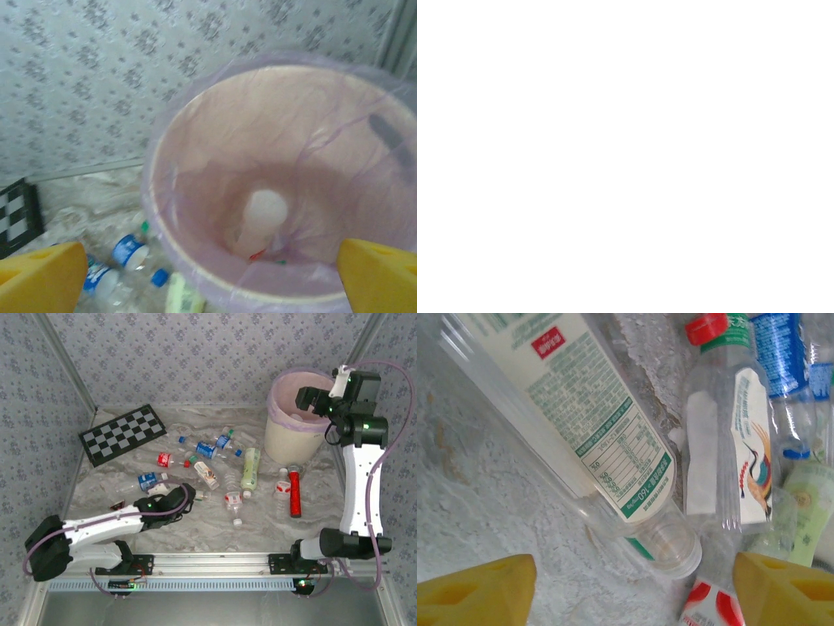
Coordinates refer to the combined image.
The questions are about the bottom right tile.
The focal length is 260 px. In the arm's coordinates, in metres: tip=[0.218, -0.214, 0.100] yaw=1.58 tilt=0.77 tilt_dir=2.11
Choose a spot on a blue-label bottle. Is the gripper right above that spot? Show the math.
Blue-label bottle: pixel (782, 359)
Spot straight below the gripper: (543, 517)
Gap right in the image ≈ 0.204 m
Gap up in the image ≈ 0.125 m
Image right, in the arm's axes = (cos(yaw), sin(yaw)) = (cos(1.58), sin(1.58)) = (-0.009, 1.000)
Image up, in the arm's axes = (-sin(yaw), cos(yaw)) = (-1.000, -0.009)
Move = gap right × image right + gap up × image up = 0.204 × (-0.009, 1.000) + 0.125 × (-1.000, -0.009) = (-0.127, 0.203) m
New position = tip + move = (0.218, -0.214) + (-0.127, 0.203) = (0.091, -0.011) m
Length of the move = √((-0.127)² + 0.203²) = 0.239 m
Lined up (within 0.02 m)? 0.239 ≥ 0.02, so no
